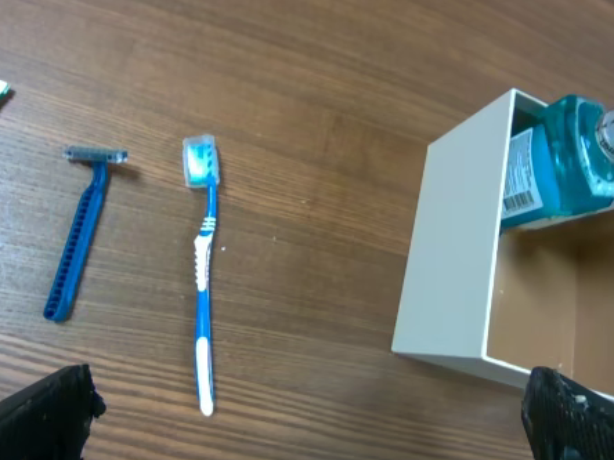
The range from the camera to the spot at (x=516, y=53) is 461 millimetres.
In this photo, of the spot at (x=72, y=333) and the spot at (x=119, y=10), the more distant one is the spot at (x=119, y=10).
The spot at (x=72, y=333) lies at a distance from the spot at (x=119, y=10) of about 234 millimetres.
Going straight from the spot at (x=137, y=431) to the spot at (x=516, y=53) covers 482 millimetres.
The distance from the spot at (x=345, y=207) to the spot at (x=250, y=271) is 91 millimetres.
